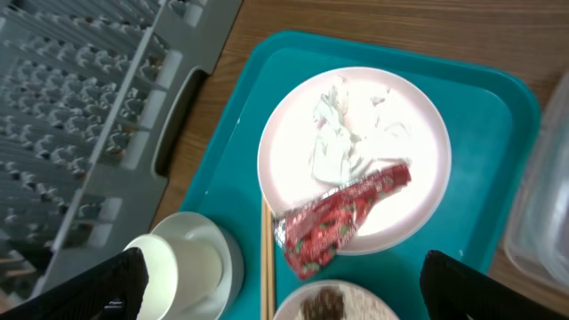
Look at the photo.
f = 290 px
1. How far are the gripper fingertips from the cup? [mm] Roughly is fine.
190 millimeters
